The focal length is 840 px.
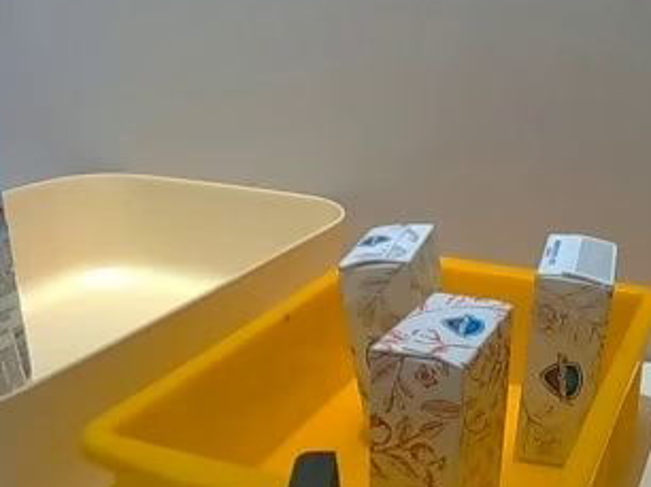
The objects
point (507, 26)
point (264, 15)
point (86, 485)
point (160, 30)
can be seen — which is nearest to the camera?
point (86, 485)

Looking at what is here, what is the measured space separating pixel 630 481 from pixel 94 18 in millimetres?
490

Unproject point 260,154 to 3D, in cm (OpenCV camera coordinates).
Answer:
(-4.3, -6.2, 60.9)

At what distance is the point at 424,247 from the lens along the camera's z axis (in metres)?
0.40

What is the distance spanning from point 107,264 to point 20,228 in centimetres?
6.9

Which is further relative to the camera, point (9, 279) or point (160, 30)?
point (160, 30)

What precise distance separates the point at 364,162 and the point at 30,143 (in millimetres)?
298

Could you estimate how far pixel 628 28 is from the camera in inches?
18.00

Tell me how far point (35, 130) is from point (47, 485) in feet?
1.37

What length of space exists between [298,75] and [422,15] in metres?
0.10

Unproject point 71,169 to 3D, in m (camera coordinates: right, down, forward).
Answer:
(-0.196, -0.057, 0.703)

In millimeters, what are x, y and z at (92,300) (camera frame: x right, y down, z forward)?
(-164, 43, 632)

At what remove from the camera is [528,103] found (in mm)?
498

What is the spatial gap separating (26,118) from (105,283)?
154 millimetres

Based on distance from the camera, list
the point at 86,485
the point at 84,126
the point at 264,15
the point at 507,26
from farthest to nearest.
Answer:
1. the point at 84,126
2. the point at 264,15
3. the point at 507,26
4. the point at 86,485

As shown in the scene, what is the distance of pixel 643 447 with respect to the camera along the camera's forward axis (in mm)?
407

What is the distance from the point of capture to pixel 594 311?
0.35 m

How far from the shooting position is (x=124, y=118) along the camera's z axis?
2.165 ft

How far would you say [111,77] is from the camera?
65.5cm

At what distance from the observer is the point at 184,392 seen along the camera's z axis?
35.1 centimetres

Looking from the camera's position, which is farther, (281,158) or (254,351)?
(281,158)

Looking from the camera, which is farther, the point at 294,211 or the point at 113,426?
the point at 294,211

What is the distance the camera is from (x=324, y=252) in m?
0.52
